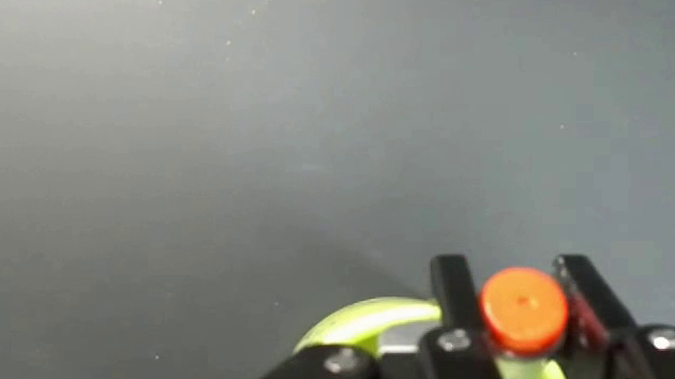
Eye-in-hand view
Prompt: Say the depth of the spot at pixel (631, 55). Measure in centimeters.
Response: It's about 28.8 centimeters away.

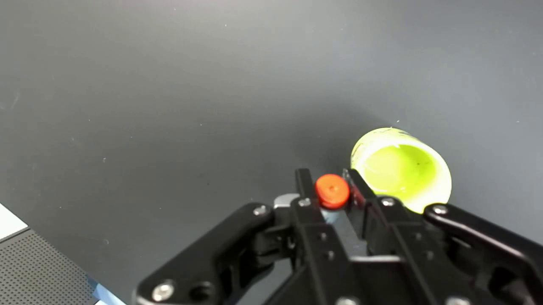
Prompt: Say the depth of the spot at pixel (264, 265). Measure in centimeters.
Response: It's about 12.2 centimeters away.

